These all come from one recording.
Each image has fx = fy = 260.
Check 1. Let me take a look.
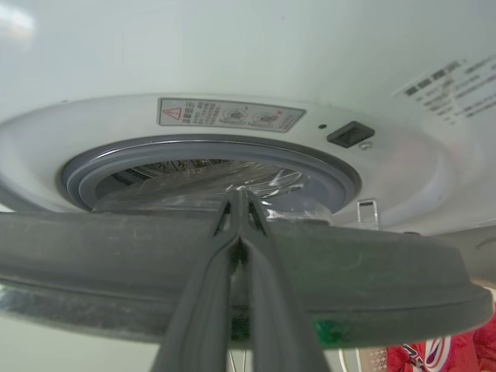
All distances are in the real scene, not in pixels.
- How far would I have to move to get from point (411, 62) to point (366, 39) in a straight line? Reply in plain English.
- Best guess: 0.027 m.
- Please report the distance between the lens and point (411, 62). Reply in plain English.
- Approximately 0.108 m.
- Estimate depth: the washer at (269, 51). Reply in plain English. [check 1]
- Around 0.099 m.
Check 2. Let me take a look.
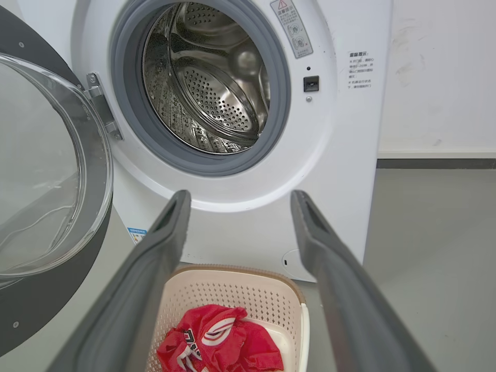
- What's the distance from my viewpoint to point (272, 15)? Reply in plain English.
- Point (272, 15) sits about 0.350 m away.
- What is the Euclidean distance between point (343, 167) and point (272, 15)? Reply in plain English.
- Just about 0.253 m.
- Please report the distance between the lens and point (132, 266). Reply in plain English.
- It's 0.074 m away.
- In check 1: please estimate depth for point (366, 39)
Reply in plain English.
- Estimated at 0.097 m.
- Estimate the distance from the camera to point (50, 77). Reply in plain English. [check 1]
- 0.106 m.
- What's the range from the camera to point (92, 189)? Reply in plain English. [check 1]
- 0.251 m from the camera.
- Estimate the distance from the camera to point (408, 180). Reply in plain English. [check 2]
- Roughly 0.940 m from the viewpoint.
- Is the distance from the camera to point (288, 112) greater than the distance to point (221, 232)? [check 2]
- No
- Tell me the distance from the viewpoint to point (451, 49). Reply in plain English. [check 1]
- About 0.102 m.
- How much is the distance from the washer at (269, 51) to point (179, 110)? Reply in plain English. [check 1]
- ~0.073 m
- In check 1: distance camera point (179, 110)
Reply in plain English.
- Its depth is about 0.152 m.
